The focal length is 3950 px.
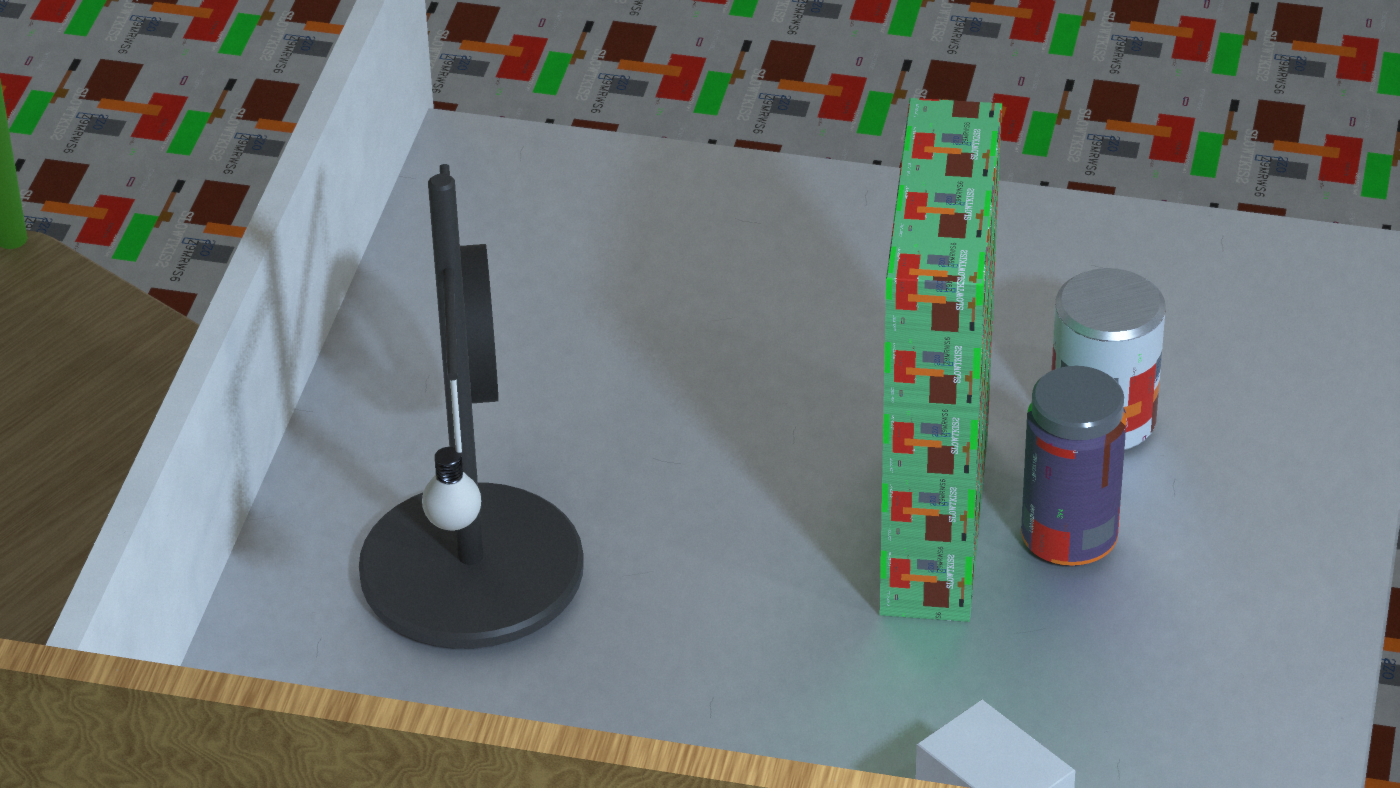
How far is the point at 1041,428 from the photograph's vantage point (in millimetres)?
2560

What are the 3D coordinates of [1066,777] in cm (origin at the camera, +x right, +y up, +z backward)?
(22.1, -23.2, -238.8)

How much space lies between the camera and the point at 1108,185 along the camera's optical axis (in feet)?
14.369

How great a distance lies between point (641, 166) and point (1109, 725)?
0.650m

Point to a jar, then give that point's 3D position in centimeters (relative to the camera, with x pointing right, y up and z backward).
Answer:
[1073, 465], at (24.2, -4.6, -255.9)

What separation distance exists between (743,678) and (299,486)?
13.95 inches

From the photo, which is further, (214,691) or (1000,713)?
(1000,713)

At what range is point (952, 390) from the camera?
2.455m

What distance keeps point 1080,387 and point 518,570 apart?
0.389 meters

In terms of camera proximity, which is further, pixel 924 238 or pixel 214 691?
pixel 924 238

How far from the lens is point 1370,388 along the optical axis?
9.031 ft

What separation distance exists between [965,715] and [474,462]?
37.1cm

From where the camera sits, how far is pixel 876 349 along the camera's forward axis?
9.160 ft

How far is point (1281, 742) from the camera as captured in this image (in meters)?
2.506

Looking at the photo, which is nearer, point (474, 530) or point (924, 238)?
point (924, 238)

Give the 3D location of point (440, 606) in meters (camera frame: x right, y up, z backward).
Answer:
(-0.170, -0.139, -2.590)

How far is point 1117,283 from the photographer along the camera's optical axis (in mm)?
2672

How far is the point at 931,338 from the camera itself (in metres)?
2.428
